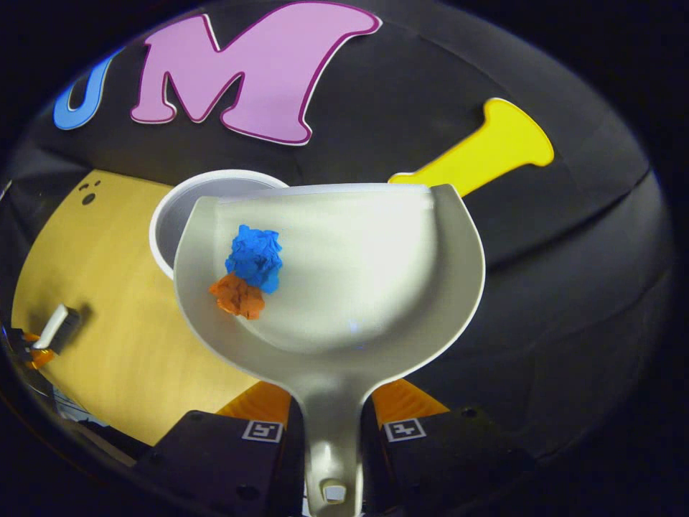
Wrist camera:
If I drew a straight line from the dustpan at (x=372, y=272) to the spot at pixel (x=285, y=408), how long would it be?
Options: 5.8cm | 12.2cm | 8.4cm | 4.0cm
12.2cm
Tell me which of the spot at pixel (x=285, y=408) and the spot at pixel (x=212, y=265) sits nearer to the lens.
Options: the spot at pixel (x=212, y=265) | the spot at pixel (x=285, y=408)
the spot at pixel (x=285, y=408)
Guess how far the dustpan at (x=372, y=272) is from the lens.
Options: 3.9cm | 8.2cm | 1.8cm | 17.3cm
17.3cm
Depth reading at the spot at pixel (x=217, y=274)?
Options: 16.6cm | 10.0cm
16.6cm
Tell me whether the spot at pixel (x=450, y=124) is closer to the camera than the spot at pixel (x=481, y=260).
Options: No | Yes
No
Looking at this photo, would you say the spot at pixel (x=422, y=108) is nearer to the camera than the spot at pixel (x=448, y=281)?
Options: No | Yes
No
